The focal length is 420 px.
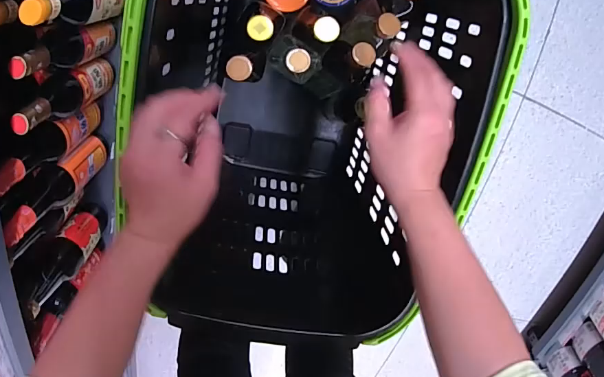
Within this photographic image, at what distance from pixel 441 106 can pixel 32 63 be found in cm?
42.9

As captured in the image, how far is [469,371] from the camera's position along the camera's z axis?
0.960 ft

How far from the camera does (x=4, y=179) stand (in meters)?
0.415

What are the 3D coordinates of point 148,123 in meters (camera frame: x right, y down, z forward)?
(-0.116, -0.052, 0.304)

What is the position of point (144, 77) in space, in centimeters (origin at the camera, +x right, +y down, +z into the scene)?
(-13.9, -10.4, 35.2)

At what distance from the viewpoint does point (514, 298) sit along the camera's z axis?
1.141m

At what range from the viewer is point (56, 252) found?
611 mm

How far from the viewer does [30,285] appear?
0.561m

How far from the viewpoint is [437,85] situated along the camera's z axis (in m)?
0.353

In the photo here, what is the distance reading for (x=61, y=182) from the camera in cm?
54.8

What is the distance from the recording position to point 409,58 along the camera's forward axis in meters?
0.353

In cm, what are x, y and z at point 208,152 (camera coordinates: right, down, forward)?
(-7.3, -2.9, 32.5)

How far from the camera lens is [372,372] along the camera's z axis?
1.262m
